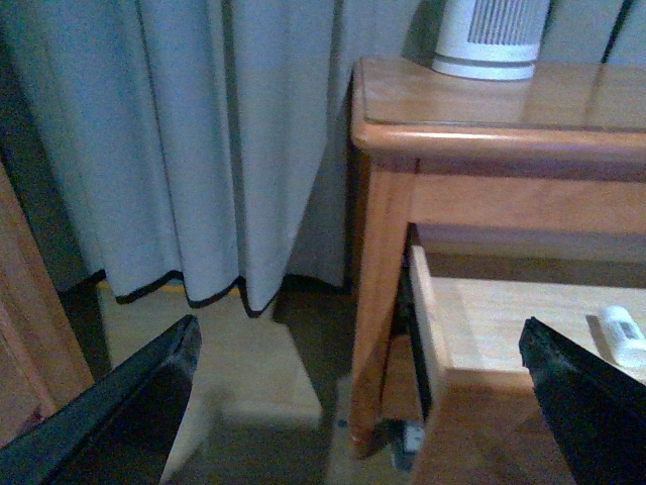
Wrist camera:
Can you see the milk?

No

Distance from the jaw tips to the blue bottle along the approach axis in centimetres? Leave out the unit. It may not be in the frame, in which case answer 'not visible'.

not visible

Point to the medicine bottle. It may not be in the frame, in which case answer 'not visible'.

(625, 336)

